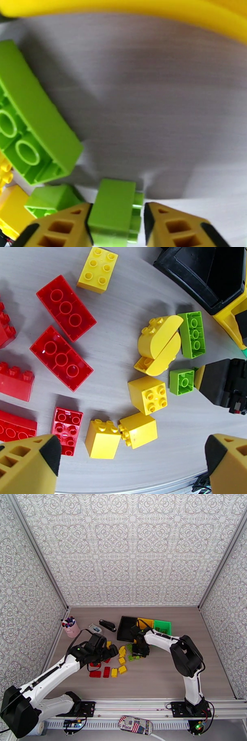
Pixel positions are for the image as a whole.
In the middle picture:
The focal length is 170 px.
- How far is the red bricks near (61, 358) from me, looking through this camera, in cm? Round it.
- About 16cm
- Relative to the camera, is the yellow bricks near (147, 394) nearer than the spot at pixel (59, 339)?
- No
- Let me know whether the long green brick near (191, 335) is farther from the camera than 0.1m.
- Yes
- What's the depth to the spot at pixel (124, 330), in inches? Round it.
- About 8in
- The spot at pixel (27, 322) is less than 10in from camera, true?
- Yes
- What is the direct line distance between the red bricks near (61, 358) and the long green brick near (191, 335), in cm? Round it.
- About 17cm
